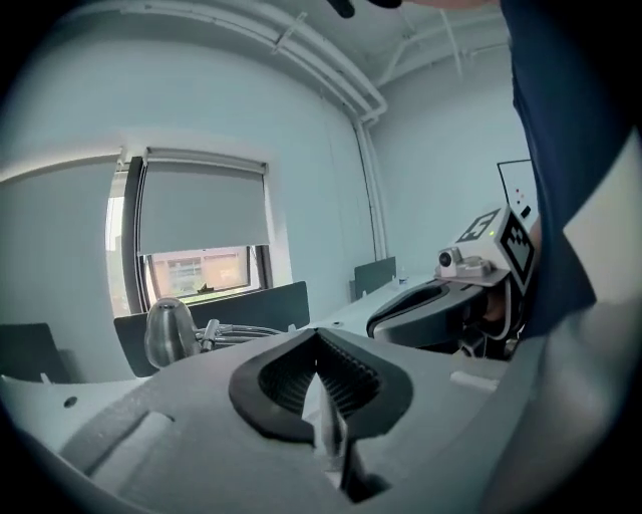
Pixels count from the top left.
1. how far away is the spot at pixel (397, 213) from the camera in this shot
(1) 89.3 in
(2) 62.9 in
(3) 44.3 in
(2)
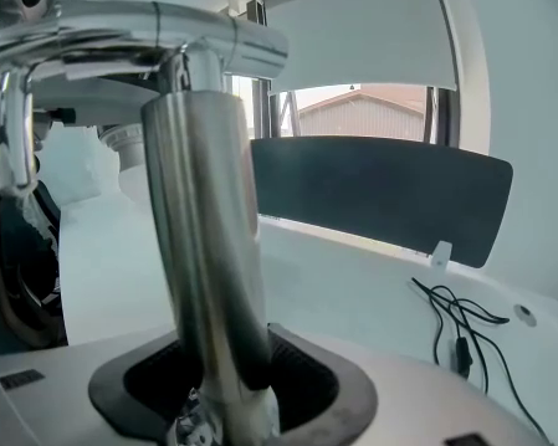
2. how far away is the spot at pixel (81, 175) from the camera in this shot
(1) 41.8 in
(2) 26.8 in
(1)
